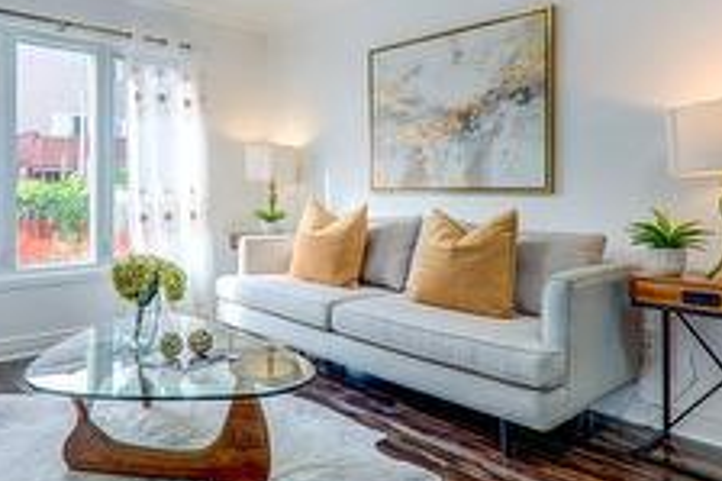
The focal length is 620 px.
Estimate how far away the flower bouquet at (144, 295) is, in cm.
245.7
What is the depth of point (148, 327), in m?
2.60
